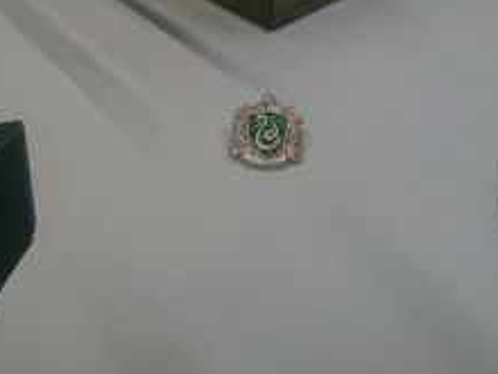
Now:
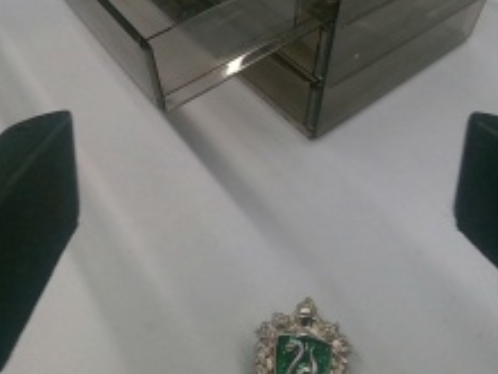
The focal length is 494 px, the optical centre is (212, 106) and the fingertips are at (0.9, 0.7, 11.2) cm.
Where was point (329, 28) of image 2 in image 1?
out of view
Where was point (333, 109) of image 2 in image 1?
[283, 10]
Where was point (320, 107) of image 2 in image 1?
out of view
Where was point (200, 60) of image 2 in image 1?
out of view
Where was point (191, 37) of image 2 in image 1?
out of view
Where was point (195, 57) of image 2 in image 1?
out of view
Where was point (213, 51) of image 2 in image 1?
out of view
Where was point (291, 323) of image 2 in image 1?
[258, 106]
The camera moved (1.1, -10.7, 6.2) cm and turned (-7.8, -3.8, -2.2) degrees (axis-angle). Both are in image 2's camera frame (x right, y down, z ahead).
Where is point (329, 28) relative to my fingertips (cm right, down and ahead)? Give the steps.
Match in image 1: out of view, so can't triangulate
Depth: about 20.1 cm
Right of the camera = (x - centre x) * depth / focal length = (329 - 212) * 20.1 / 494 = 4.8 cm
Down from the camera = (y - centre y) * depth / focal length = (28 - 106) * 20.1 / 494 = -3.2 cm
Offset = (right, down, depth) - fingertips = (4.8, -3.2, 20.1) - (0.9, 0.7, 11.2) = (3.9, -3.9, 8.9) cm
Between the fingers? no
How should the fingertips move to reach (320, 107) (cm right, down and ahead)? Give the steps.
Match in image 1: out of view, so can't triangulate
Depth: about 23.1 cm
Right of the camera = (x - centre x) * depth / focal length = (320 - 212) * 23.1 / 494 = 5.1 cm
Down from the camera = (y - centre y) * depth / focal length = (107 - 106) * 23.1 / 494 = 0.0 cm
Offset = (right, down, depth) - fingertips = (5.1, 0.0, 23.1) - (0.9, 0.7, 11.2) = (4.2, -0.7, 11.9) cm
Between the fingers? no
